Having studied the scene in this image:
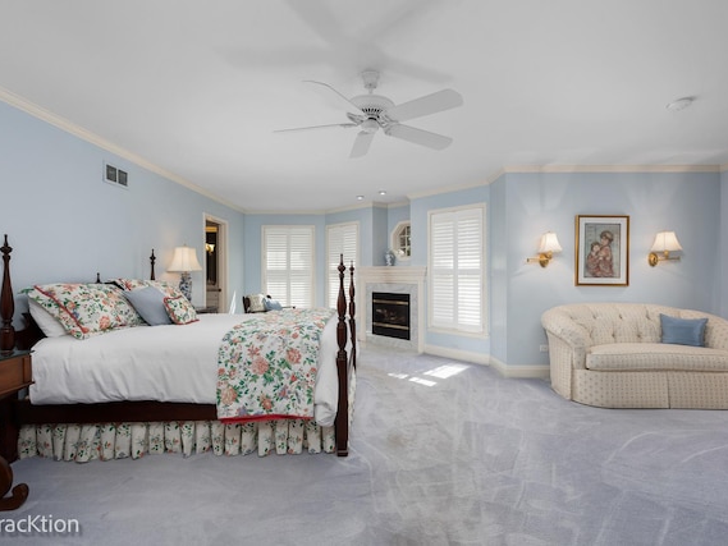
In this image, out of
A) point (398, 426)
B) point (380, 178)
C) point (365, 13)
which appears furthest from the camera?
point (380, 178)

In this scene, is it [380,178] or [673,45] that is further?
[380,178]

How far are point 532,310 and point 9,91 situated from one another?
4.99 m

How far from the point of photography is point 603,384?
343 cm

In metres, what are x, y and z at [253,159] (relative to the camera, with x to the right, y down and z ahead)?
(-1.16, -1.21, 4.09)

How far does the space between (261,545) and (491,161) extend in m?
3.96

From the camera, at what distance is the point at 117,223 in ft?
12.3

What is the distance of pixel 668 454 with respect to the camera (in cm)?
253

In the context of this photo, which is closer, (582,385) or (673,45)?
(673,45)

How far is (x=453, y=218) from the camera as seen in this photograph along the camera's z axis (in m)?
5.39

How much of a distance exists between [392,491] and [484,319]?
128 inches

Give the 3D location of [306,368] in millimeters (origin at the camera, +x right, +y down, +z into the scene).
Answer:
(-371, 625, 2506)

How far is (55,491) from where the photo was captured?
2229mm

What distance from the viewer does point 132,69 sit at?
232cm

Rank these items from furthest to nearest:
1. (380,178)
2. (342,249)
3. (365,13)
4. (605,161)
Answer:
(342,249) → (380,178) → (605,161) → (365,13)

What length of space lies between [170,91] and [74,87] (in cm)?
61

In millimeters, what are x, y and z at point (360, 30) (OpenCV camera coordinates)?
(-16, -1211, 1907)

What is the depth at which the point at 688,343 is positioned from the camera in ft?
12.2

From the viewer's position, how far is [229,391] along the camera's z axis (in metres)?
2.49

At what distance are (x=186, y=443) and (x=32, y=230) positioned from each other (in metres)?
1.92

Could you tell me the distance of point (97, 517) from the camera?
1996 mm

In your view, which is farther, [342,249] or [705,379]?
[342,249]

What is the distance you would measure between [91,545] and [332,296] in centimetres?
554
